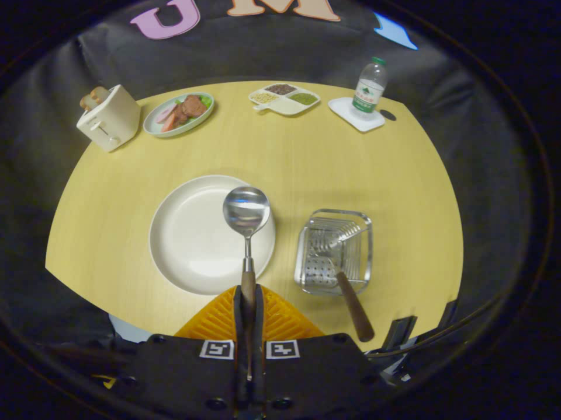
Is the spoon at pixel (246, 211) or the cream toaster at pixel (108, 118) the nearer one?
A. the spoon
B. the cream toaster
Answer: A. the spoon
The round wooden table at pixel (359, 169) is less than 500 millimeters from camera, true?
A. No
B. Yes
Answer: B. Yes
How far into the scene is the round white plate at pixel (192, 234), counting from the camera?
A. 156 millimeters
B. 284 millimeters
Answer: B. 284 millimeters
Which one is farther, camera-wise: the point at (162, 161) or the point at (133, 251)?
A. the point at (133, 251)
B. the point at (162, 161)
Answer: B. the point at (162, 161)
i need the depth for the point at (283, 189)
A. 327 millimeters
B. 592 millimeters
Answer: A. 327 millimeters
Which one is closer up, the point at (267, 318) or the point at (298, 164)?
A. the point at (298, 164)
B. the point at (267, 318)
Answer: B. the point at (267, 318)
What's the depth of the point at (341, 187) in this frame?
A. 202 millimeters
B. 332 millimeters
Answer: B. 332 millimeters
